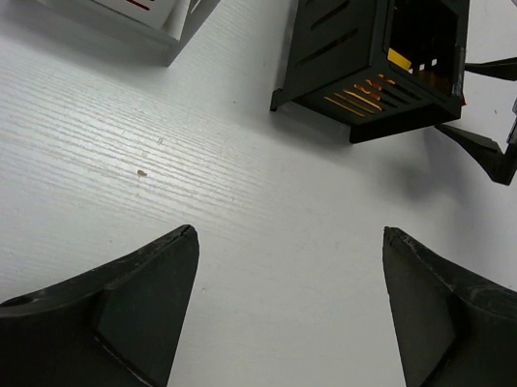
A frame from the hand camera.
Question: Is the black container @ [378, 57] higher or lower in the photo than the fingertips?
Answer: higher

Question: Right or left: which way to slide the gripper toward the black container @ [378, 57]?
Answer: right

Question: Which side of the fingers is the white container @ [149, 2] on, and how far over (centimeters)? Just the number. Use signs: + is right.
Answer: -9.5

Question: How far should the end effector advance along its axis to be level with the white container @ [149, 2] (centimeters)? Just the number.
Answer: 16.8

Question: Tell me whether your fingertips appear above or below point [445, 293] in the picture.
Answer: above

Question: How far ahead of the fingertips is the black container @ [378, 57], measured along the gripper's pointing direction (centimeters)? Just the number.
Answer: 15.1

